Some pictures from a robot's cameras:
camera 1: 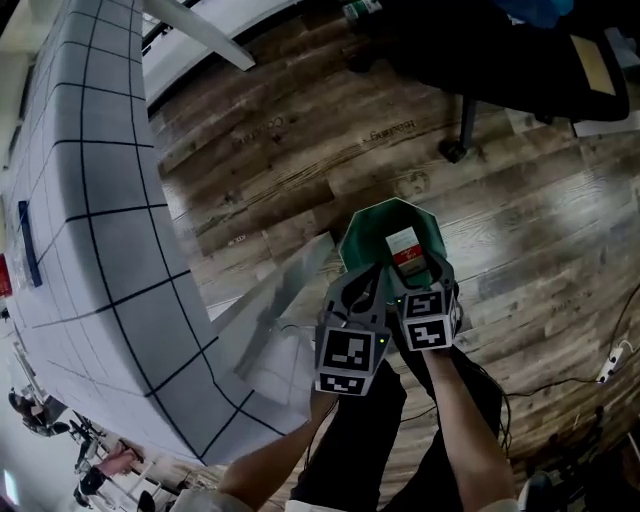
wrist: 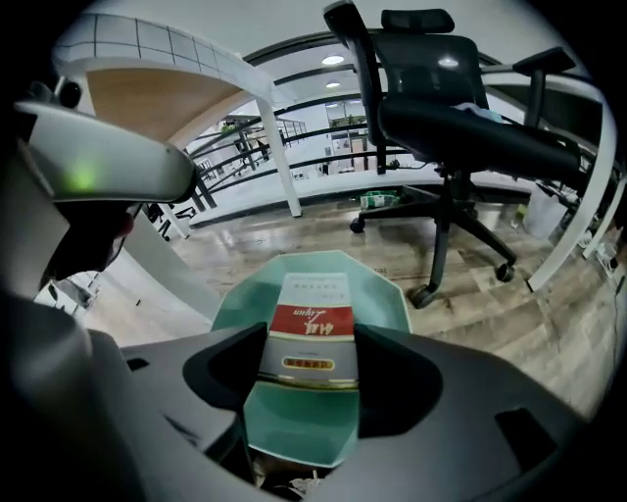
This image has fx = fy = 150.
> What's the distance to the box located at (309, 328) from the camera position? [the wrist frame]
8.4 cm.
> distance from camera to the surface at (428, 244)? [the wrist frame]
48.0 cm.
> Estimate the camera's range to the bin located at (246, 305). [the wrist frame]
20.3 cm.
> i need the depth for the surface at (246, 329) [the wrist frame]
7.3 cm.
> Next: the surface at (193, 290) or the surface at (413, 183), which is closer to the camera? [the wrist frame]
The surface at (193, 290).
